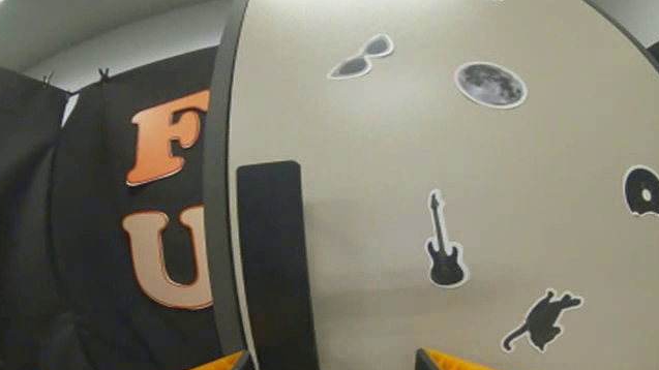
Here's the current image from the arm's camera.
- the spot at (493, 217) ↔ the cabinet door at (476, 264) distance: 31 millimetres
- measured distance the spot at (559, 217) to the handle at (277, 274): 167 millimetres
- the spot at (555, 87) depth: 182 millimetres
- nearer item, the handle at (277, 274) vs the spot at (267, 146): The handle at (277, 274)
- closer to camera (the cabinet door at (476, 264) vs the spot at (80, 312)): The cabinet door at (476, 264)
